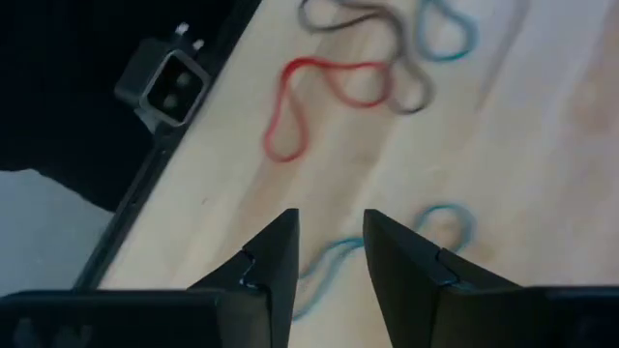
What's the camera's distance to the spot at pixel (x=492, y=207), in inches? Roughly is fine. Answer in a sentence.
The spot at pixel (x=492, y=207) has a depth from the camera of 8 inches.
Find the depth of the spot at pixel (x=228, y=177). Report lengths in inches. Roughly is fine. Answer in a sentence.
Relative to the camera, the spot at pixel (x=228, y=177) sits at a depth of 9 inches.
Find the distance between the spot at pixel (x=595, y=113) and the camera. Report lengths in inches. Roughly is fine. Answer in a sentence.
Seen from the camera, the spot at pixel (x=595, y=113) lies at a depth of 8 inches.
Not the pixel distance, the real one: how far is the spot at pixel (x=492, y=207) from the spot at pixel (x=310, y=142), in inches? Roughly is fine. Answer in a sentence.
The straight-line distance between the spot at pixel (x=492, y=207) and the spot at pixel (x=310, y=142) is 5 inches.
Camera distance of the spot at pixel (x=412, y=170), in inches? Roughly is fine. Answer in a sentence.
The spot at pixel (x=412, y=170) lies at roughly 8 inches from the camera.
From the camera, how far is the spot at pixel (x=469, y=169), in inches? Roughly is fine. Answer in a sentence.
Seen from the camera, the spot at pixel (x=469, y=169) lies at a depth of 8 inches.
